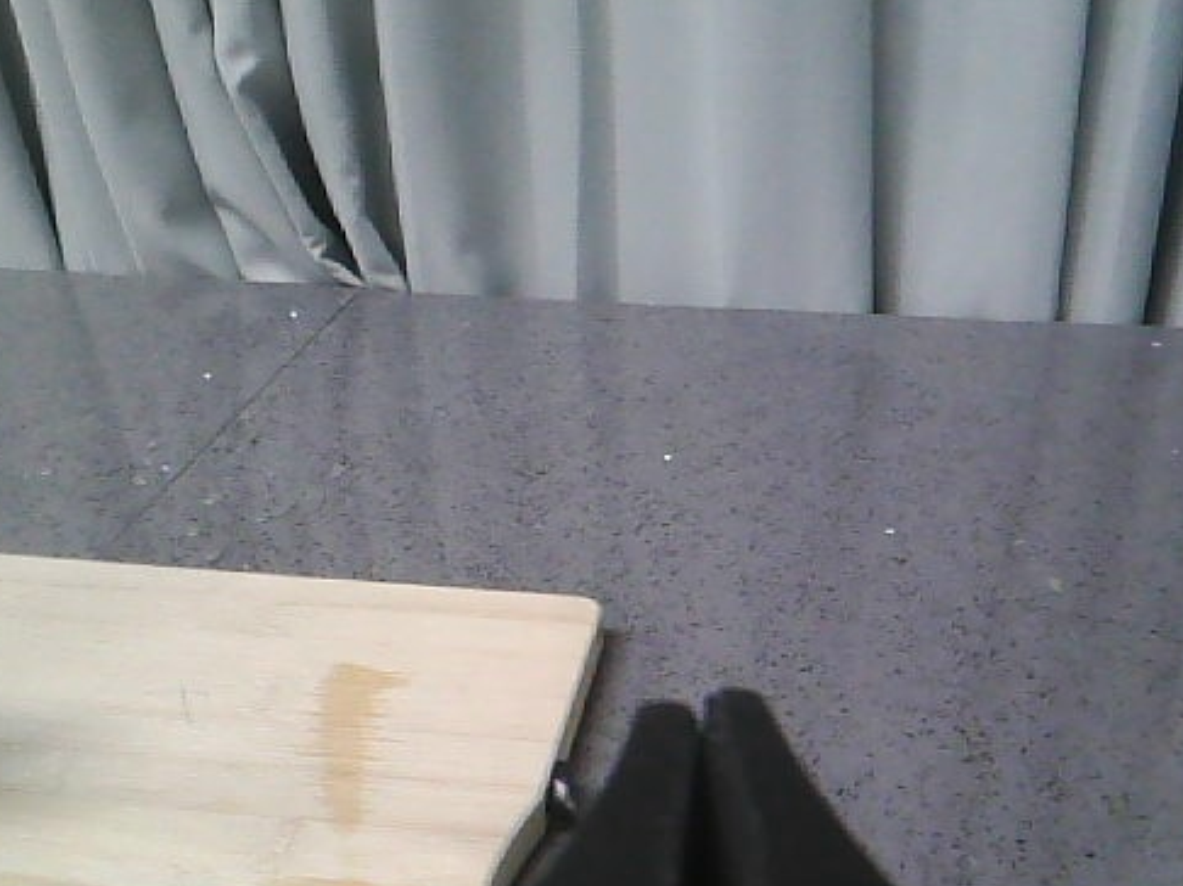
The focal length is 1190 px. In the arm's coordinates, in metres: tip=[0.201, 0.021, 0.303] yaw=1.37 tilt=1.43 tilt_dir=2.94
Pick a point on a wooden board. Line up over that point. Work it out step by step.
Wooden board: pixel (149, 733)
Where the gripper would land: below the image
Error right in the image ≈ -0.172 m
Error up in the image ≈ 0.206 m
Image right, in the arm's axes = (cos(yaw), sin(yaw)) = (cos(1.37), sin(1.37)) = (0.199, 0.980)
Image up, in the arm's axes = (-sin(yaw), cos(yaw)) = (-0.980, 0.199)
Move = error right * image right + error up * image up = -0.172 * (0.199, 0.980) + 0.206 * (-0.980, 0.199) = (-0.236, -0.128) m
Target = tip + move = (0.201, 0.021) + (-0.236, -0.128) = (-0.035, -0.107) m
Length of the move = sqrt((-0.236)^2 + (-0.128)^2) = 0.268 m
Already lined up (within 0.02 m)? 0.268 >= 0.02, so no
